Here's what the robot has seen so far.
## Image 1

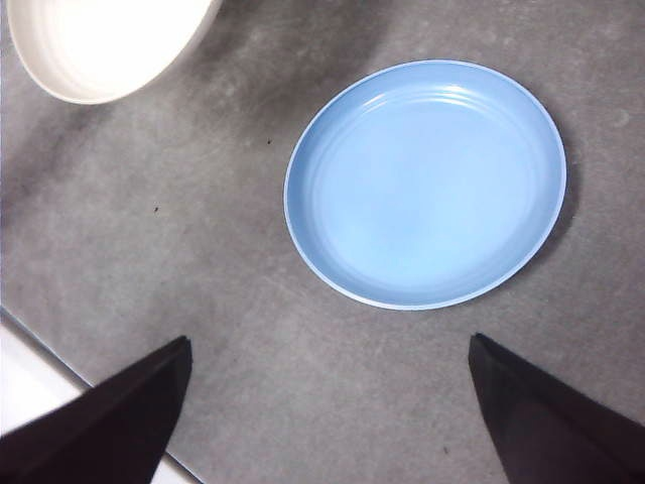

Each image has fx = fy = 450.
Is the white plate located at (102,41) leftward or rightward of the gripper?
left
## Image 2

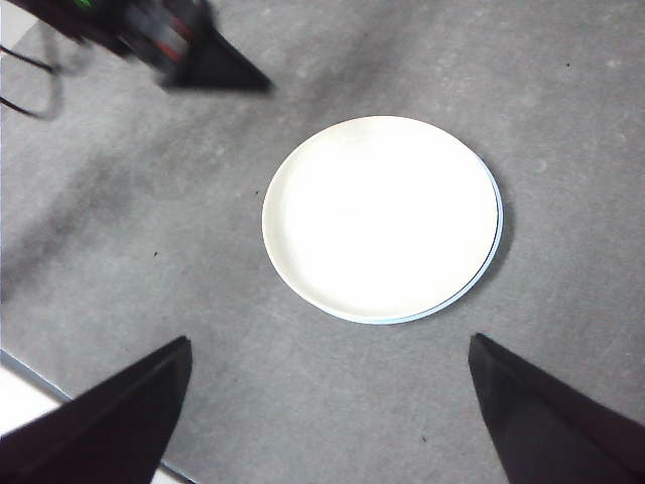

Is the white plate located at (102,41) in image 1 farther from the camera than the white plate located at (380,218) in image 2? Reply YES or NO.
NO
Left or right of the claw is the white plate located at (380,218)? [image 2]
right
